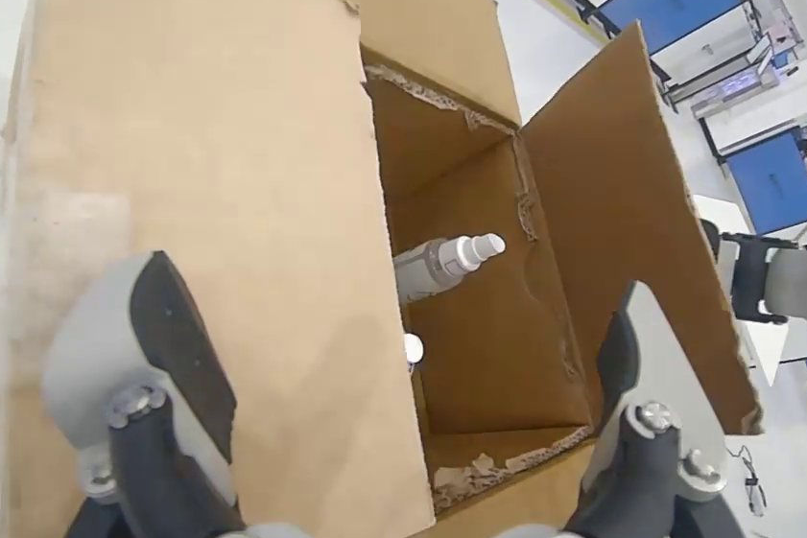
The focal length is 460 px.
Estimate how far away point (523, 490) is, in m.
0.23
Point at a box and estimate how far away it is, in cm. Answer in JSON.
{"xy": [287, 100], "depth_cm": 19.3}
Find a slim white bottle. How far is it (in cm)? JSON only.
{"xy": [436, 265], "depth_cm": 32.9}
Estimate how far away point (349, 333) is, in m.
0.18
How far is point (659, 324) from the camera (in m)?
0.10
